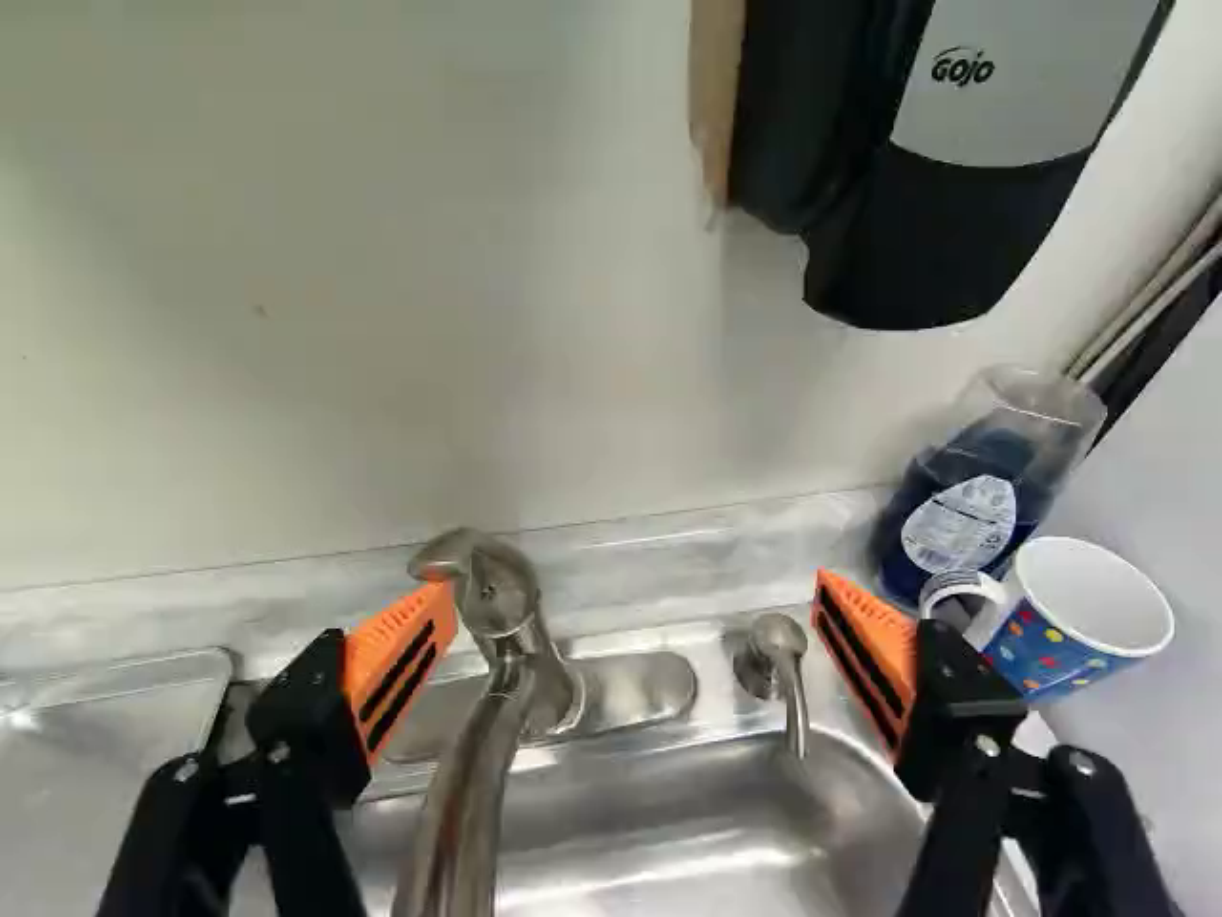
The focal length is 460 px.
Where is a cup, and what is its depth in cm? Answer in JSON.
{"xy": [1075, 612], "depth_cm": 28.1}
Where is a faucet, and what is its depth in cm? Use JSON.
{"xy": [531, 696], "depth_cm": 25.6}
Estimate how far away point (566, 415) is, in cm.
31.3
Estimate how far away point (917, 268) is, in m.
0.169
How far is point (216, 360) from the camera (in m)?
0.249
